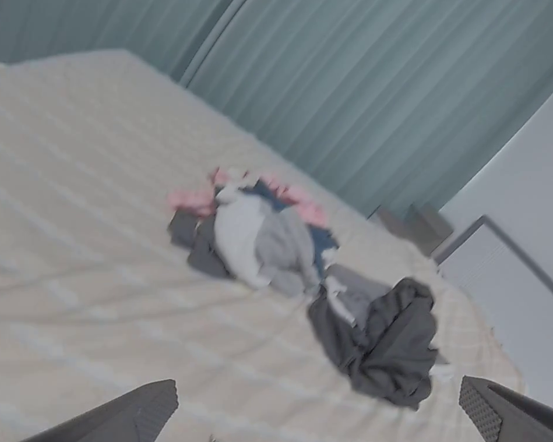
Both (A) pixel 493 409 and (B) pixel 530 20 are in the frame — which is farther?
(B) pixel 530 20

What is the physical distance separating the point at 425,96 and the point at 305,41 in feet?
2.337

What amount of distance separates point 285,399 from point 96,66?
1.033m

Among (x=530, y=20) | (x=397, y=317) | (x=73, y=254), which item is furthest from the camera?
(x=530, y=20)

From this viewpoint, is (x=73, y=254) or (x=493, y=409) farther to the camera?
(x=73, y=254)

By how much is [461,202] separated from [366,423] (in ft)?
5.842

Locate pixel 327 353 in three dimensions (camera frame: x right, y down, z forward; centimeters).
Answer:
(8.8, 24.2, 51.4)

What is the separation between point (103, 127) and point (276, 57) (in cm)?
96.2

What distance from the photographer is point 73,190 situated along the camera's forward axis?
43.4cm

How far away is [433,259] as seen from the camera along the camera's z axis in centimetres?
174.1

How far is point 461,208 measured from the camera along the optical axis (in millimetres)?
1742

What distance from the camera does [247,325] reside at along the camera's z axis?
457 millimetres

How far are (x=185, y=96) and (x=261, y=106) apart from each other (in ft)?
1.370

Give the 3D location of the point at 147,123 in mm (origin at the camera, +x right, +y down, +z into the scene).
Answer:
(-344, -257, 762)

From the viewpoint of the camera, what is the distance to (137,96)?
2.791ft

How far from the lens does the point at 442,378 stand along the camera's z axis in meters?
0.658

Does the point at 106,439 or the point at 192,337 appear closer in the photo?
the point at 106,439

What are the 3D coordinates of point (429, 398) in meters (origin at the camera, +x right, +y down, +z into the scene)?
(0.343, 0.410, 0.574)

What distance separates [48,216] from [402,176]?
1.770 m

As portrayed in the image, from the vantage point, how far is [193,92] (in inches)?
53.99

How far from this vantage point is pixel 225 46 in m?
1.265

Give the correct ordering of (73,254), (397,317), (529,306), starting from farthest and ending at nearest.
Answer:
1. (529,306)
2. (397,317)
3. (73,254)

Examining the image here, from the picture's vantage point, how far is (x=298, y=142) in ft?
5.126
